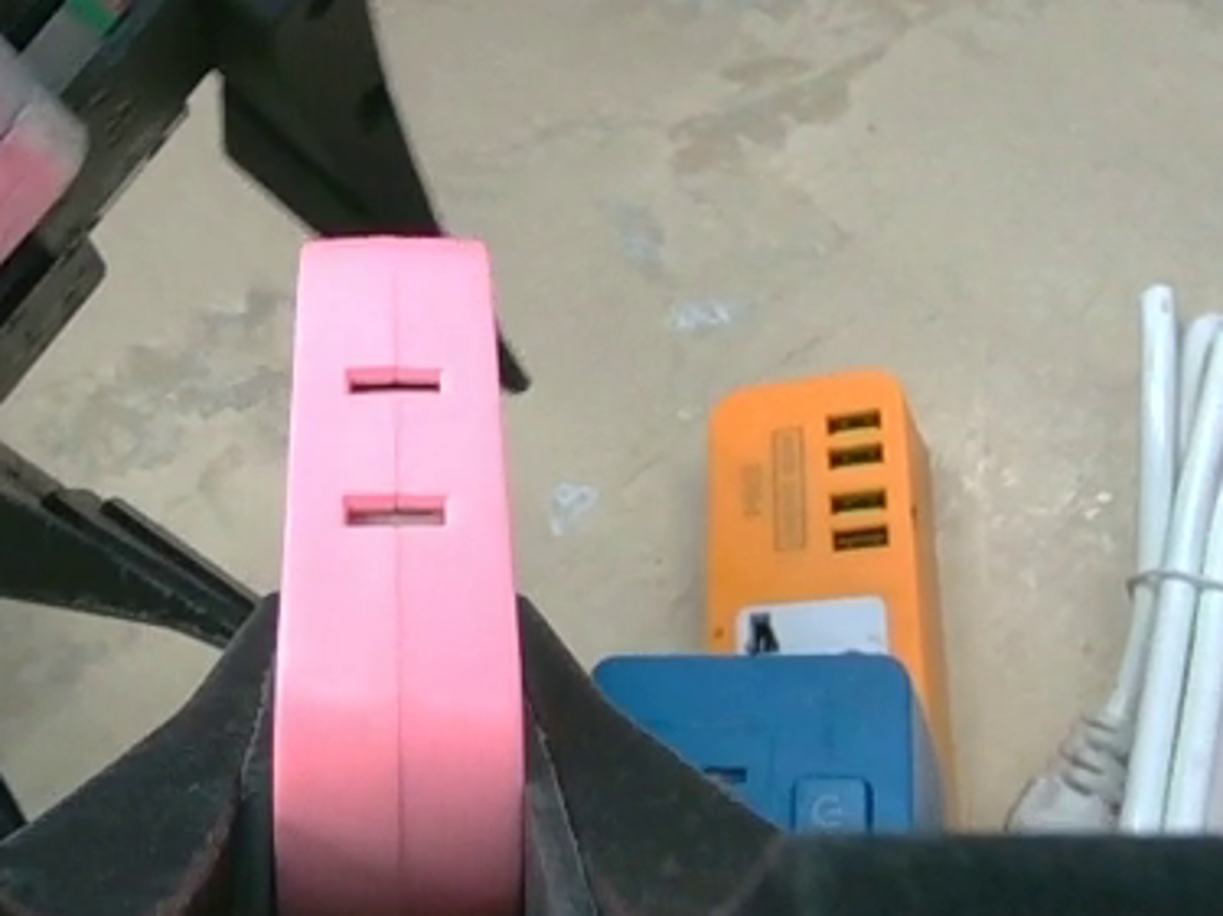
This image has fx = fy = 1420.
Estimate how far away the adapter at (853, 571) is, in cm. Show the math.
Real size ≈ 5.1 cm
Edges: (710, 584), (934, 565)
Size in the image = √((934 - 710)² + (584 - 565)²) = 225 px
Depth = focal length × real size / size in the image = 1420 × 5.1 / 225 = 32.2 cm
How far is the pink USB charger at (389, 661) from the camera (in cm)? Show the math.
Real size ≈ 1.6 cm
Edges: (278, 661), (516, 661)
Size in the image = 516 - 278 = 238 px
Depth = focal length × real size / size in the image = 1420 × 1.6 / 238 = 9.5 cm
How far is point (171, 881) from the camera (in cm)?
7.6
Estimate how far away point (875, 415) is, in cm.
34.4
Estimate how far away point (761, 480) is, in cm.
34.6
